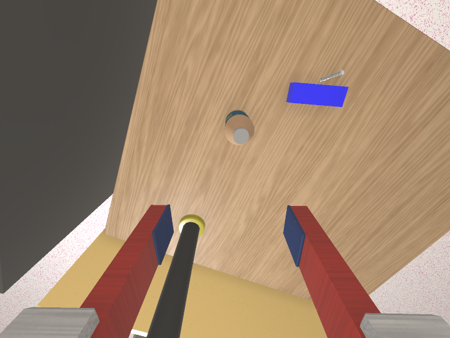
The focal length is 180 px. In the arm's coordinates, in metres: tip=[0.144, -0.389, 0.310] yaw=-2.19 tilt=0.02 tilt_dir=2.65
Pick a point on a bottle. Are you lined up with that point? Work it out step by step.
Bottle: pixel (240, 124)
Going straight down, the gripper lands at: (228, 125)
Offset right in the image ≈ 0.025 m
Offset up in the image ≈ 0.007 m
Image right, in the arm's axes = (cos(yaw), sin(yaw)) = (cos(-2.19), sin(-2.19)) = (-0.580, -0.814)
Image up, in the arm's axes = (-sin(yaw), cos(yaw)) = (0.814, -0.580)
Move = offset right × image right + offset up × image up = 0.025 × (-0.580, -0.814) + 0.007 × (0.814, -0.580) = (-0.009, -0.024) m
New position = tip + move = (0.144, -0.389) + (-0.009, -0.024) = (0.135, -0.413) m
Length of the move = √((-0.009)² + (-0.024)²) = 0.026 m
Lined up (within 0.02 m)? 0.026 ≥ 0.02, so no
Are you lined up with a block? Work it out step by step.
Block: pixel (317, 94)
Going straight down, the gripper lands at: (228, 125)
Offset right in the image ≈ 0.209 m
Offset up in the image ≈ 0.057 m
Image right, in the arm's axes = (cos(yaw), sin(yaw)) = (cos(-2.19), sin(-2.19)) = (-0.580, -0.814)
Image up, in the arm's axes = (-sin(yaw), cos(yaw)) = (0.814, -0.580)
Move = offset right × image right + offset up × image up = 0.209 × (-0.580, -0.814) + 0.057 × (0.814, -0.580) = (-0.075, -0.203) m
New position = tip + move = (0.144, -0.389) + (-0.075, -0.203) = (0.069, -0.592) m
Length of the move = √((-0.075)² + (-0.203)²) = 0.216 m
Lined up (within 0.02 m)? 0.216 ≥ 0.02, so no
